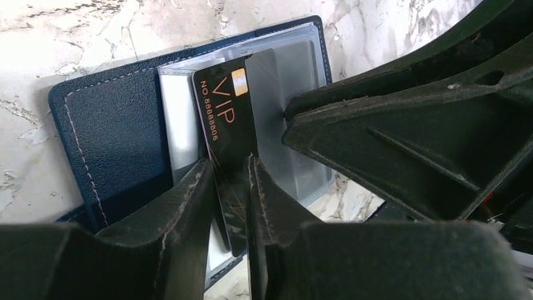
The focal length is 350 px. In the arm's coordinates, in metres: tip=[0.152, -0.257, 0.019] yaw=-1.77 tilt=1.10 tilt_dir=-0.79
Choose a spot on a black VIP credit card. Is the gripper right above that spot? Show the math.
Black VIP credit card: at (228, 104)
Going straight down, the gripper lands at: (220, 163)
Gap right in the picture: about 0.004 m
Gap up in the picture: about 0.026 m
Picture right, in the arm's axes = (cos(yaw), sin(yaw)) = (cos(-1.77), sin(-1.77)) = (-0.198, -0.980)
Picture up, in the arm's axes = (-sin(yaw), cos(yaw)) = (0.980, -0.198)
Move = gap right * picture right + gap up * picture up = 0.004 * (-0.198, -0.980) + 0.026 * (0.980, -0.198) = (0.025, -0.009) m
New position = tip + move = (0.152, -0.257) + (0.025, -0.009) = (0.177, -0.266) m
Length of the move = sqrt(0.025^2 + (-0.009)^2) = 0.027 m
Lined up (within 0.02 m)? 0.027 >= 0.02, so no
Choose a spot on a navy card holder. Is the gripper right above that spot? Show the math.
Navy card holder: at (111, 133)
Going straight down, the gripper lands at: (220, 163)
Gap right in the picture: about -0.047 m
Gap up in the picture: about 0.016 m
Picture right, in the arm's axes = (cos(yaw), sin(yaw)) = (cos(-1.77), sin(-1.77)) = (-0.198, -0.980)
Picture up, in the arm's axes = (-sin(yaw), cos(yaw)) = (0.980, -0.198)
Move = gap right * picture right + gap up * picture up = -0.047 * (-0.198, -0.980) + 0.016 * (0.980, -0.198) = (0.025, 0.043) m
New position = tip + move = (0.152, -0.257) + (0.025, 0.043) = (0.177, -0.214) m
Length of the move = sqrt(0.025^2 + 0.043^2) = 0.050 m
Lined up (within 0.02 m)? 0.050 >= 0.02, so no
